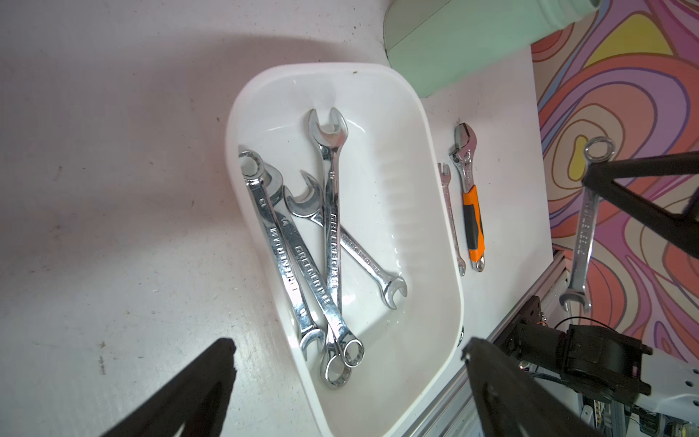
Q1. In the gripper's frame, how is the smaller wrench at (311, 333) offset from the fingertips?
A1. left 1.3in, down 3.6in, forward 3.3in

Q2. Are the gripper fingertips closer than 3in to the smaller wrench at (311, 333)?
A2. no

